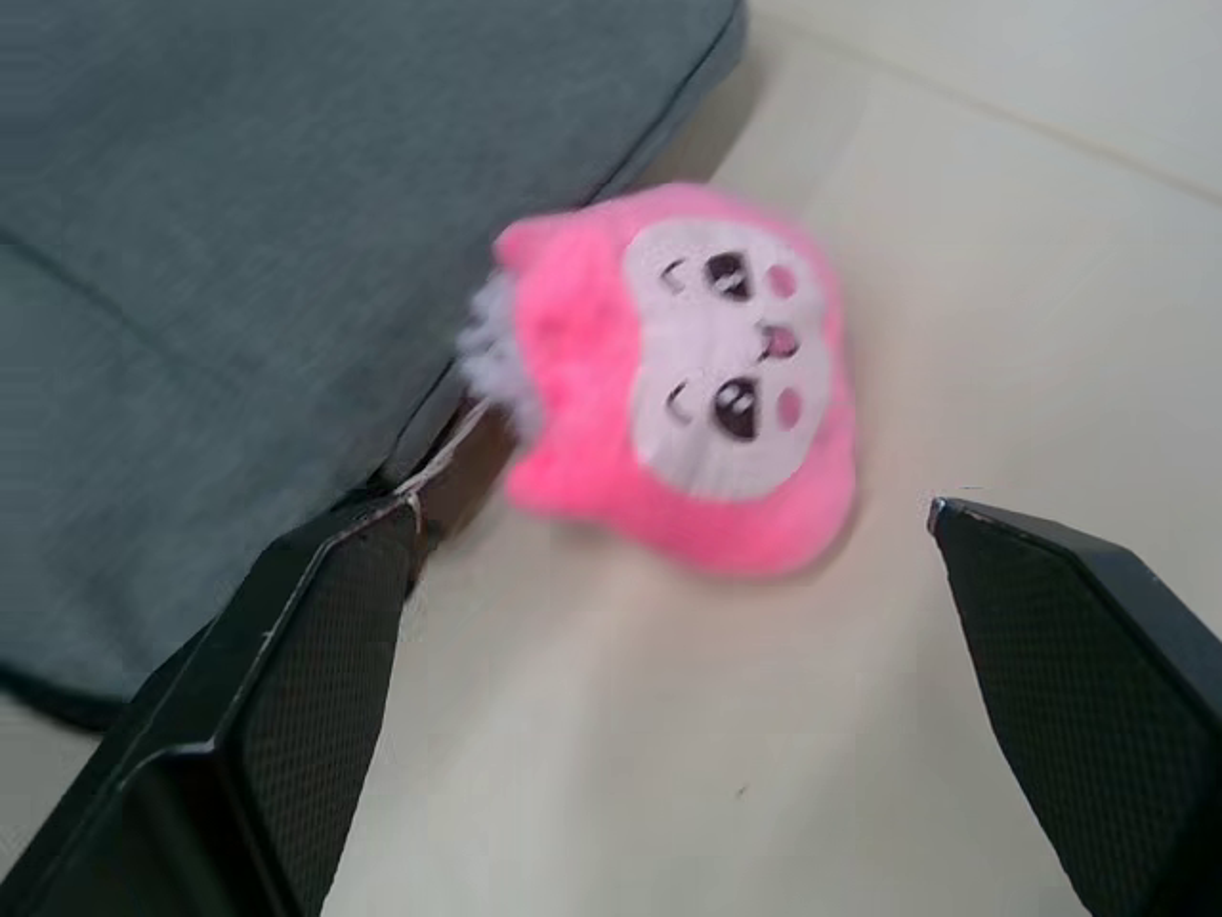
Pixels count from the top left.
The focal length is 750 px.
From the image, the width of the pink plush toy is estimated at 3.6 in.
